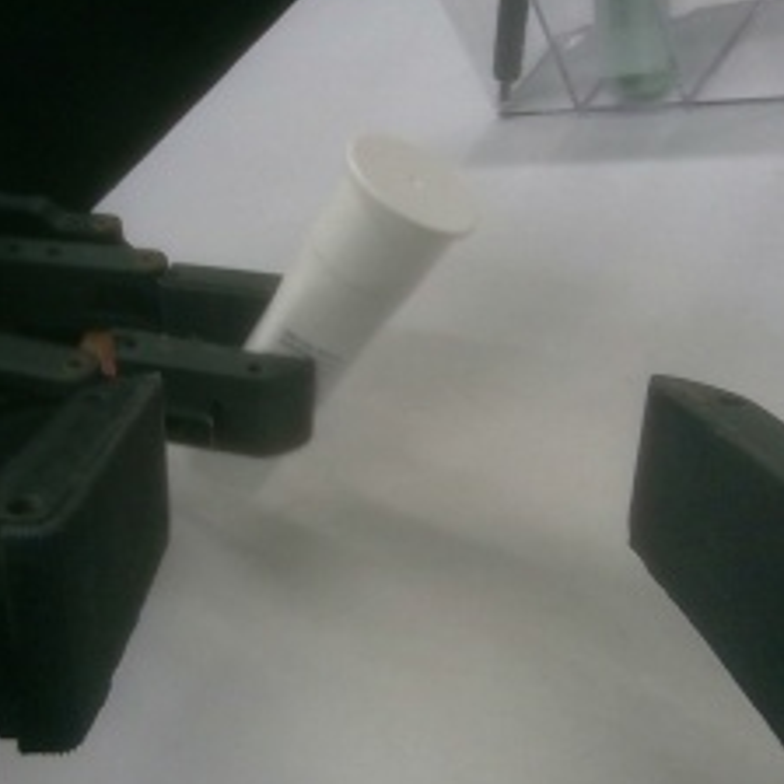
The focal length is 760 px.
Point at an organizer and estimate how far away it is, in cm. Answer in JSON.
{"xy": [603, 29], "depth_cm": 24.7}
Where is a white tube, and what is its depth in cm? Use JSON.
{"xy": [400, 208], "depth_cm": 12.9}
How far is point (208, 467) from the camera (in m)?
0.264
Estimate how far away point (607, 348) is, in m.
0.204
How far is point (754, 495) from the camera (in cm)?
7.7
